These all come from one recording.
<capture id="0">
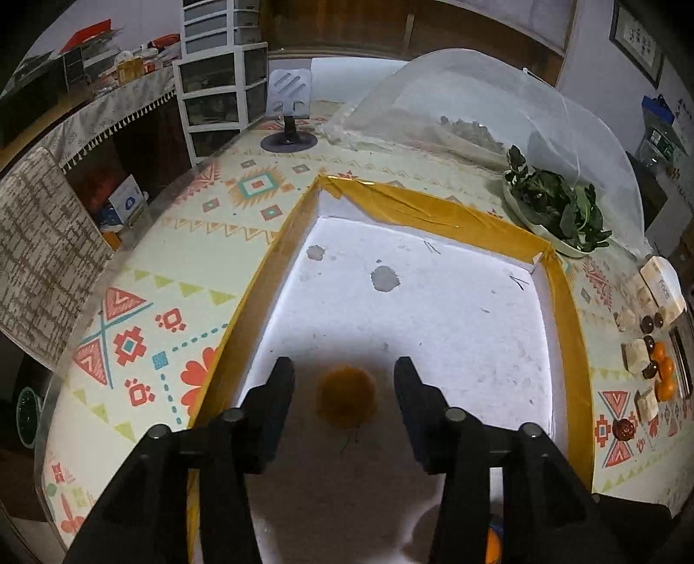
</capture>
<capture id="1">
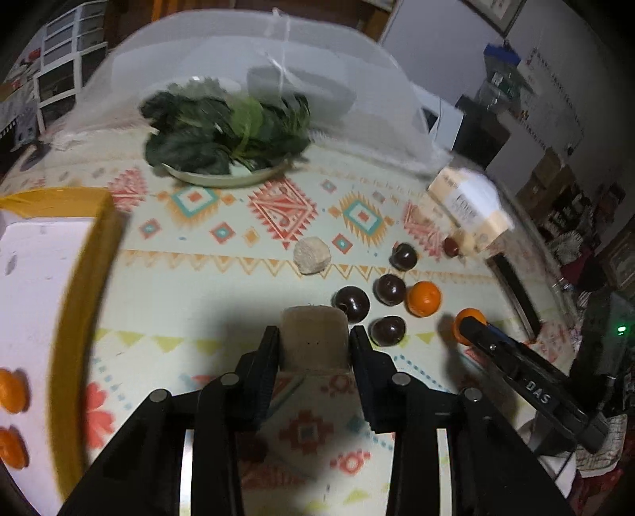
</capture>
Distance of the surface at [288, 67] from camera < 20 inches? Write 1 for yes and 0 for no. 1
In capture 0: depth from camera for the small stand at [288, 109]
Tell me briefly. The camera is 10.9 inches from the small stand at [288, 109].
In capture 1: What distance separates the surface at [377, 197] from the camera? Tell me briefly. Close to 12.1 inches.
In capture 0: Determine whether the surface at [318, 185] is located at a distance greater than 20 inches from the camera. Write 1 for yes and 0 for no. 0
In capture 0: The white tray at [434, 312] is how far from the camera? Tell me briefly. Depth: 7.4 inches.
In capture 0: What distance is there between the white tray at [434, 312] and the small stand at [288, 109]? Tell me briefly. Looks like 11.9 inches.
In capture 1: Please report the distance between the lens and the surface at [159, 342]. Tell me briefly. 5.4 inches from the camera.
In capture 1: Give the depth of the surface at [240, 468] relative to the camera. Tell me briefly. About 4.3 inches.
